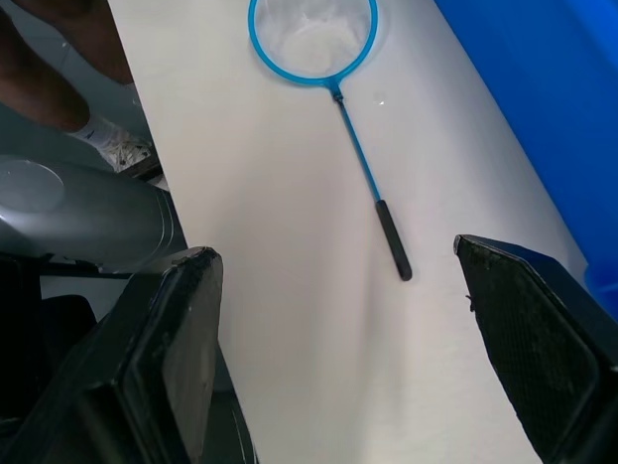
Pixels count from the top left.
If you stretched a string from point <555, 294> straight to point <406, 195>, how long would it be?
14.3 cm

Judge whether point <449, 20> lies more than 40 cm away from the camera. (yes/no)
No

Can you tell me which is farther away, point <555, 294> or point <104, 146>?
Point <104, 146>

